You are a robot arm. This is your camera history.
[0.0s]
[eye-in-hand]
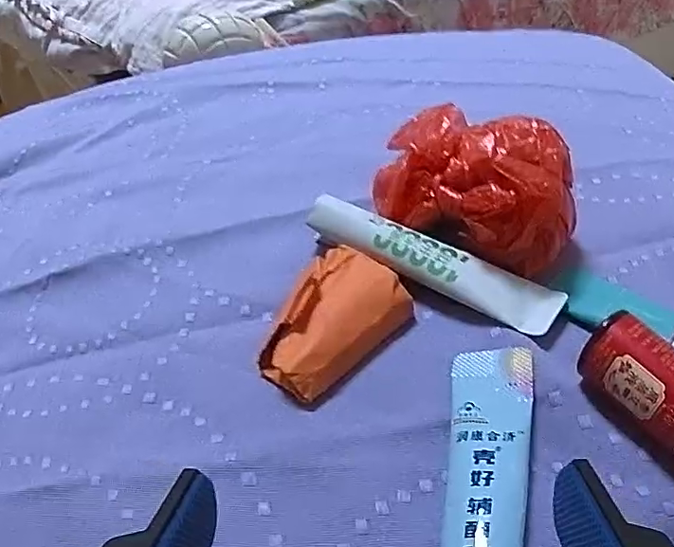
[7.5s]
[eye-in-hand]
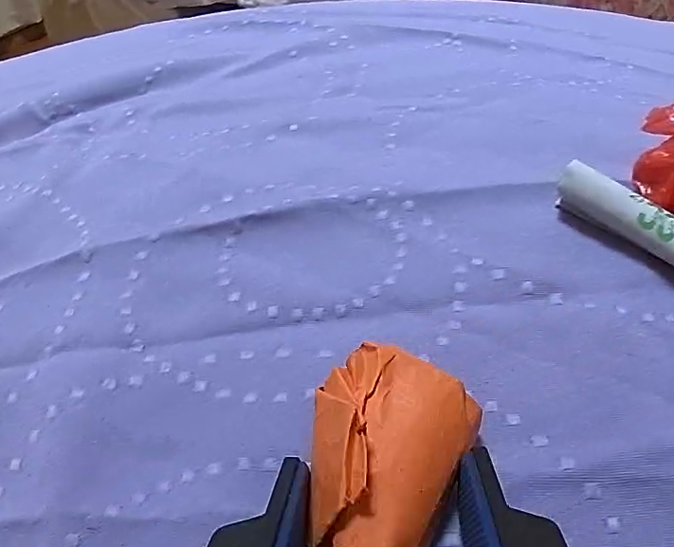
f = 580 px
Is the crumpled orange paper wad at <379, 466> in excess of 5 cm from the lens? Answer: Yes.
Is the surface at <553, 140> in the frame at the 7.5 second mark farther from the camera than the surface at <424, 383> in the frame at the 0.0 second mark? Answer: Yes.
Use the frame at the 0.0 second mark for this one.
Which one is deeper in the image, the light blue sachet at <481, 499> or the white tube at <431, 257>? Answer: white tube
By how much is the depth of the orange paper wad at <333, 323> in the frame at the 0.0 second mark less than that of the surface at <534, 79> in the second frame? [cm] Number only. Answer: 9.0
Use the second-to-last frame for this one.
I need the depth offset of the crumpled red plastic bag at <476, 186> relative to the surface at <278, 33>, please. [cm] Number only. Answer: -33.5
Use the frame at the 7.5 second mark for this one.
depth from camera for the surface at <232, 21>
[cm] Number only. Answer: 33.1
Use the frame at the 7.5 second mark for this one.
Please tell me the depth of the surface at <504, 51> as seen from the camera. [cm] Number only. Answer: 28.4
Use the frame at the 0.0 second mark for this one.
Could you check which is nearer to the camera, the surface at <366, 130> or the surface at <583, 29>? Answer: surface at <366, 130>
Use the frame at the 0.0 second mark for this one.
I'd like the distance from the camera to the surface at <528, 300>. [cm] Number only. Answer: 17.8
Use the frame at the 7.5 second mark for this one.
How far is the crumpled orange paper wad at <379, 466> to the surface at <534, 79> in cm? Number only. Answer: 22.0
